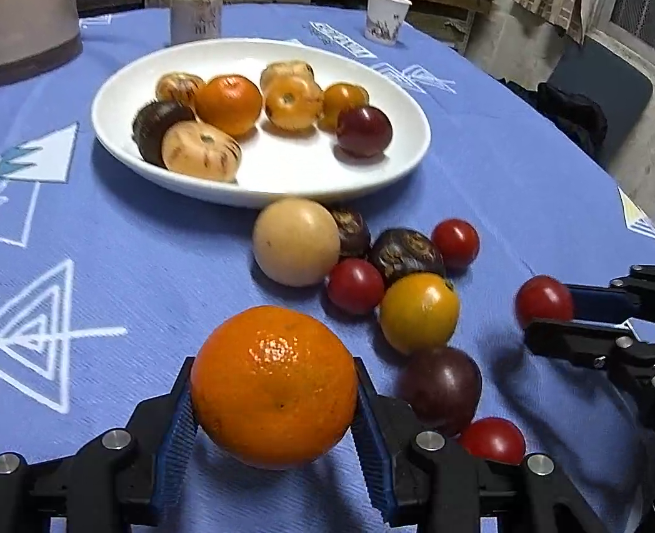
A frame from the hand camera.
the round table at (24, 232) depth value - 7.0 inches
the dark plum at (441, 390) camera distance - 5.3 inches
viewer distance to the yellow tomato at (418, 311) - 6.4 inches
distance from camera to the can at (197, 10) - 13.9 inches
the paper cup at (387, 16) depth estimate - 20.2 inches
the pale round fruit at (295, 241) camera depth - 6.7 inches
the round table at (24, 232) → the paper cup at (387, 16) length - 22.8 inches
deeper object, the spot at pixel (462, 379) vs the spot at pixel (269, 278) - the spot at pixel (269, 278)
